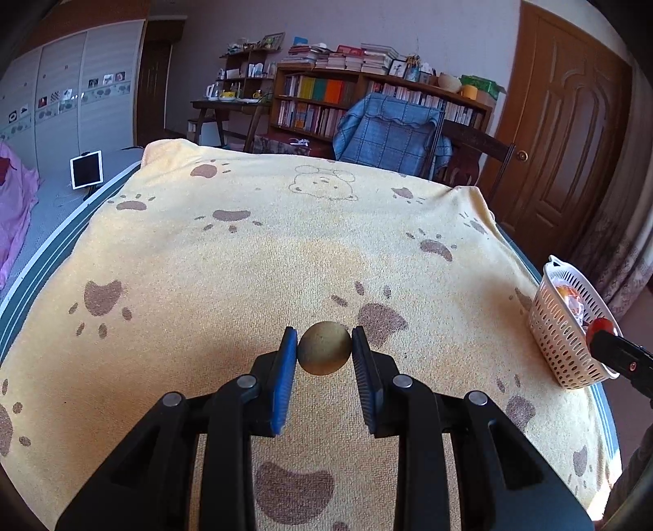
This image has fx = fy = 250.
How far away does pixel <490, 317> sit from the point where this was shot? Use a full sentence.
The range from the camera to pixel <490, 317> is 22.0 cm.

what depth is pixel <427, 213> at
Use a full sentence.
Relative to the camera, pixel <427, 213> sits at a depth of 36.1 cm.

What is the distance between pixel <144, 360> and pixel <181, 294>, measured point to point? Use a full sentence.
The segment joining pixel <144, 360> and pixel <181, 294> has a length of 6.0 cm.

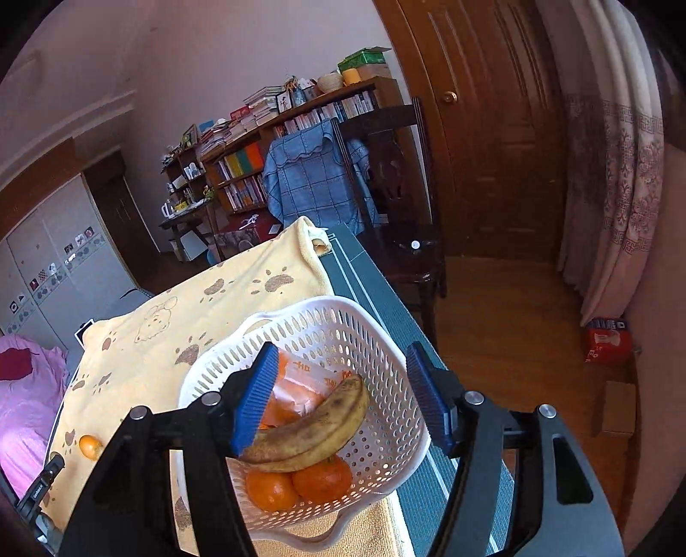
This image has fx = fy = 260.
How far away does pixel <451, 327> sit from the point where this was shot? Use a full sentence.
The range from the camera to pixel <451, 327> is 109.3 cm.

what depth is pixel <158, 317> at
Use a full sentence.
Relative to the camera, pixel <158, 317> sits at a depth of 41.8 cm.

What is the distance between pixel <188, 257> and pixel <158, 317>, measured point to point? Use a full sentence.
The segment joining pixel <188, 257> and pixel <158, 317> has a length of 292.4 cm.

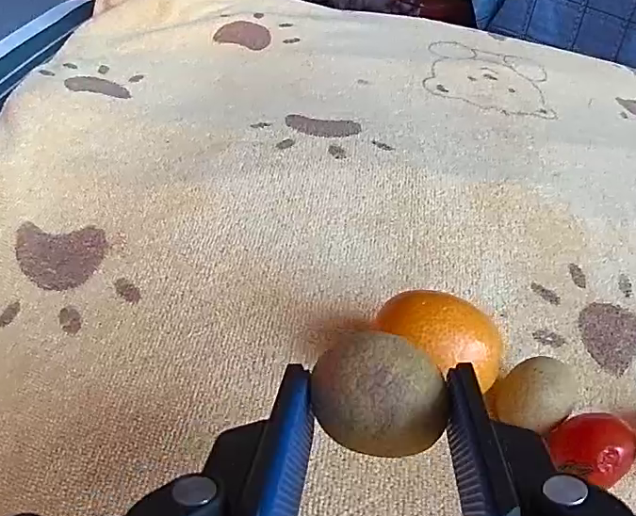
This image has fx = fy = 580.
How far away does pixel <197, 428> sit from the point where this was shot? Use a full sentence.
The range from the camera to pixel <197, 428> is 17.2 cm.

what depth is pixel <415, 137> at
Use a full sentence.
Relative to the camera, pixel <415, 137> sits at a depth of 31.7 cm.

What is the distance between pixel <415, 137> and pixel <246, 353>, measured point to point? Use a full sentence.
The segment joining pixel <415, 137> and pixel <246, 353> has a length of 17.6 cm.

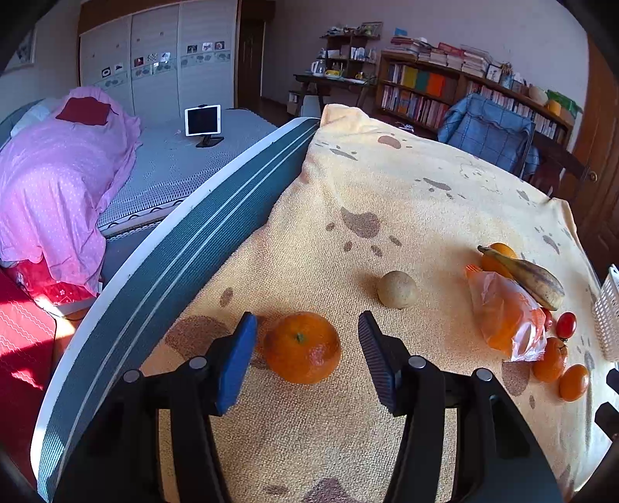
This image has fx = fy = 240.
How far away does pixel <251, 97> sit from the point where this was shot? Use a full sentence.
The range from the camera to pixel <251, 97> is 401.5 cm.

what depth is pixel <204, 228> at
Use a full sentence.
Relative to the camera, pixel <204, 228> sits at a depth of 20.5 cm.

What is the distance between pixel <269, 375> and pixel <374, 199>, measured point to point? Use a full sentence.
The segment joining pixel <269, 375> and pixel <374, 199> has a length of 19.7 cm.

